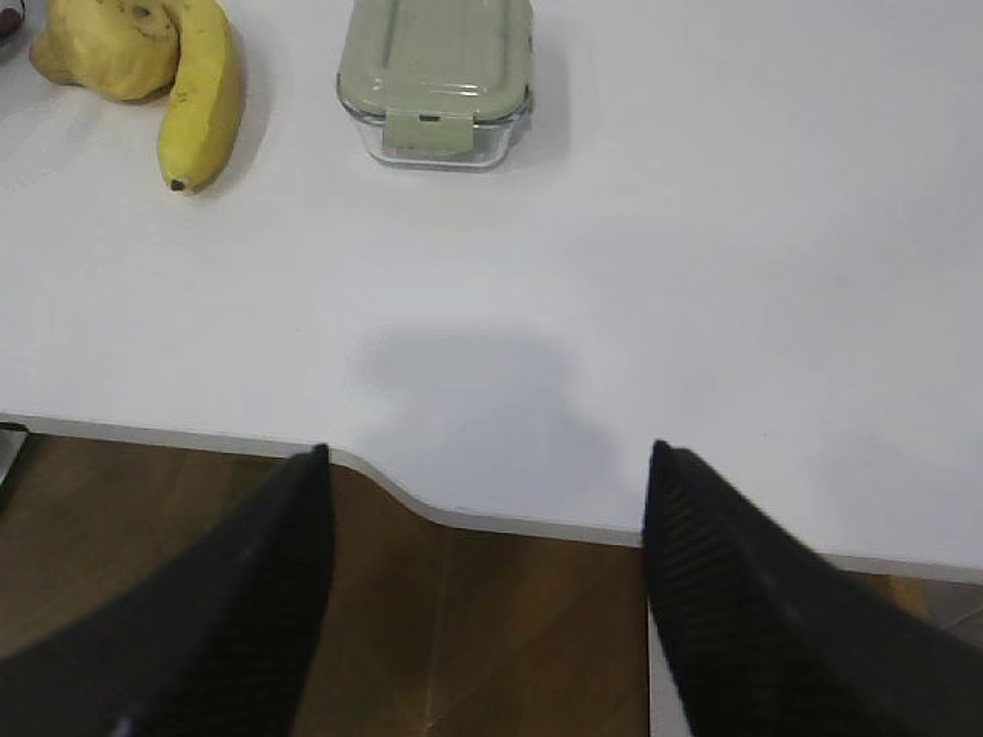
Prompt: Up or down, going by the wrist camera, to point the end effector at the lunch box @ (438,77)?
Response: Up, as the camera sees it.

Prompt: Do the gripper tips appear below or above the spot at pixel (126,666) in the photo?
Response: In the photo, the gripper tips are above the spot at pixel (126,666).

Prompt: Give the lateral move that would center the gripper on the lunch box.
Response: My estimate is 1.9 centimetres left.

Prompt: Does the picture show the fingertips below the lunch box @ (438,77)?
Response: Yes.

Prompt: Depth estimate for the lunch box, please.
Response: I'd say 38.6 centimetres.

